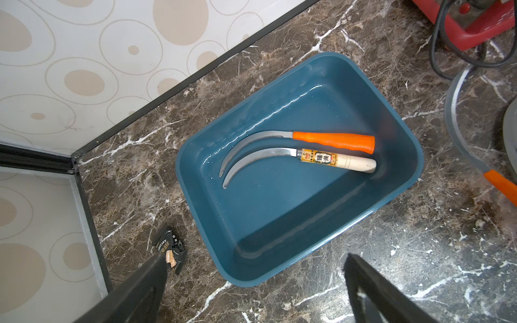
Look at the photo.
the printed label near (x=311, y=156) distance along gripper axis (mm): 235
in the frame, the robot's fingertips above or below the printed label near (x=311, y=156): below
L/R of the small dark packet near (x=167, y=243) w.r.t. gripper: left
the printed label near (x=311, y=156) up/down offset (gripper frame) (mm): down: 54
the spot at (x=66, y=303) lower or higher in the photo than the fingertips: lower
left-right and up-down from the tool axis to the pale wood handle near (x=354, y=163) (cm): right: 17.2, down: 5.8
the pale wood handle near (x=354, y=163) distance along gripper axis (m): 0.218
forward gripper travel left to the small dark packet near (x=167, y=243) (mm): 176
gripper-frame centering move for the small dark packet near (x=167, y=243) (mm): left: 167, down: 197
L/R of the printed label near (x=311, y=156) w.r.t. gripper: right
